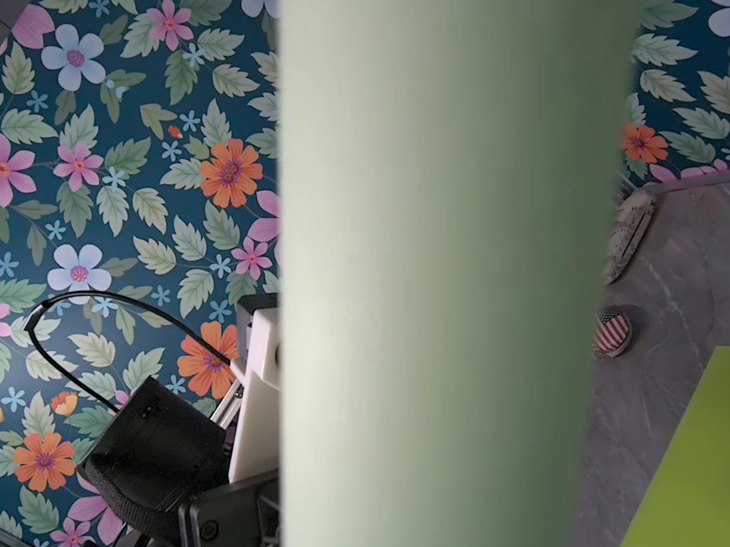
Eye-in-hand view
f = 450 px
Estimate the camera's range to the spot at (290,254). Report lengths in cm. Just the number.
6.6

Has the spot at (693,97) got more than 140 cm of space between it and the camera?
nope

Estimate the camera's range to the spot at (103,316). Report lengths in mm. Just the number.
704

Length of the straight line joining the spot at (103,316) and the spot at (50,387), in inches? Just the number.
5.2

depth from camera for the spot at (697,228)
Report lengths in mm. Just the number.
609

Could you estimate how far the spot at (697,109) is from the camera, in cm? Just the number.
60.3

